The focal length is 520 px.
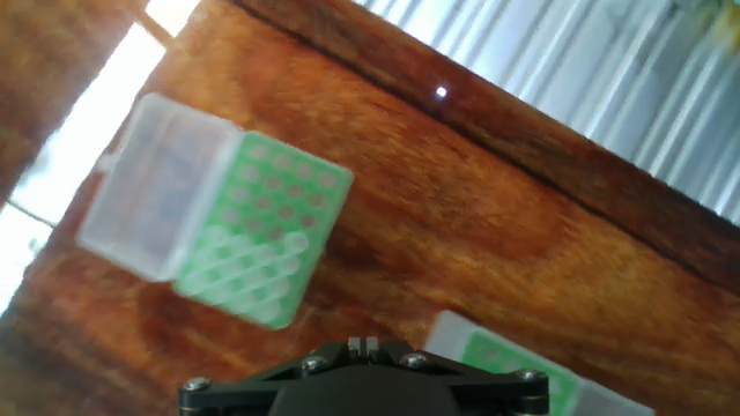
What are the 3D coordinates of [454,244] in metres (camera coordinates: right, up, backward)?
(0.082, -0.041, -0.524)

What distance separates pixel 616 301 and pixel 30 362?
57.3 cm

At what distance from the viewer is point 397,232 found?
0.521 m

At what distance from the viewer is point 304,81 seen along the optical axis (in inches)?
20.60

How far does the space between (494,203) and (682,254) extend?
0.202 m

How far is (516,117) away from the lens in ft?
1.757

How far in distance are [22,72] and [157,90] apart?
129 mm

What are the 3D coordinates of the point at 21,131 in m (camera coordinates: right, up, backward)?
(-0.338, 0.069, -0.503)

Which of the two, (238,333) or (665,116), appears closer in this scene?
(238,333)

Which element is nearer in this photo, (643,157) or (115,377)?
(115,377)

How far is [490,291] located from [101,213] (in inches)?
14.21

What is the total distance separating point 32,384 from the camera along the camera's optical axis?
1.613 ft

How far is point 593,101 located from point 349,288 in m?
0.318

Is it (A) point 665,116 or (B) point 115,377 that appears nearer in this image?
(B) point 115,377

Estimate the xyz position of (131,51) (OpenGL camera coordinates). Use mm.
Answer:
(-237, 149, -513)

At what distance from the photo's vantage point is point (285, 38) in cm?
52.4

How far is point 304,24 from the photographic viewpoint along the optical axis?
52.7 cm

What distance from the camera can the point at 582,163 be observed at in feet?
1.763

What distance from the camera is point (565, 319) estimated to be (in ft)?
1.728

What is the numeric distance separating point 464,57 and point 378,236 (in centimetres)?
20.4

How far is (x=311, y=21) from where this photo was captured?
0.527 metres
